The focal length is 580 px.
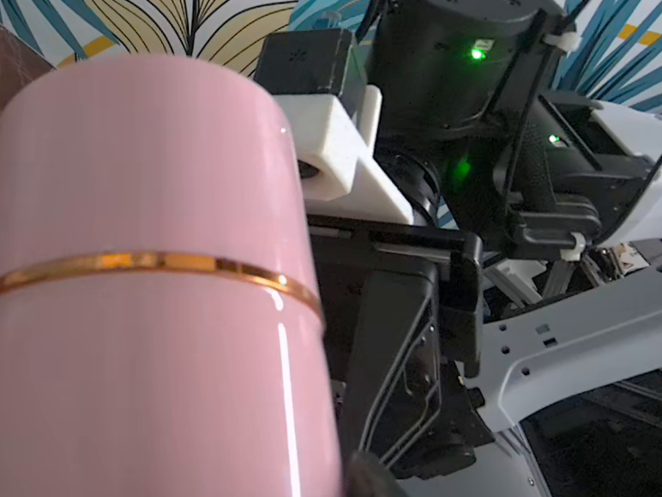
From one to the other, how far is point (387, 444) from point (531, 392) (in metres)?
0.308

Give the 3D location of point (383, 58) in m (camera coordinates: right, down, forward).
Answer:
(0.022, -0.080, 0.271)

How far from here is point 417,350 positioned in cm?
22.9

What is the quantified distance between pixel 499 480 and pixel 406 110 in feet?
2.445

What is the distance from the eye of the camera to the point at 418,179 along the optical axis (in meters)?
0.291

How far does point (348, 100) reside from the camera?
19.2 cm

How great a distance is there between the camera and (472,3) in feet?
0.853

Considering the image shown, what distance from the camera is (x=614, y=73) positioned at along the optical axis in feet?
2.542

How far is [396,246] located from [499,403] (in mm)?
298

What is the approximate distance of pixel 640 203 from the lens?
35.0 centimetres

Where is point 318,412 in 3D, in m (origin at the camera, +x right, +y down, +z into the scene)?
(-0.003, 0.020, 0.086)

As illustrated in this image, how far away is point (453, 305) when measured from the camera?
0.251m

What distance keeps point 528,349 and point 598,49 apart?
0.391m

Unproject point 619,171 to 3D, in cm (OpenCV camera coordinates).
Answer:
(13.3, -3.9, 33.9)

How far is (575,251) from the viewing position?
32.9 cm

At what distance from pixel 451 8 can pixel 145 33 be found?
0.440m

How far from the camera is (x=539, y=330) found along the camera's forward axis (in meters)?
0.523
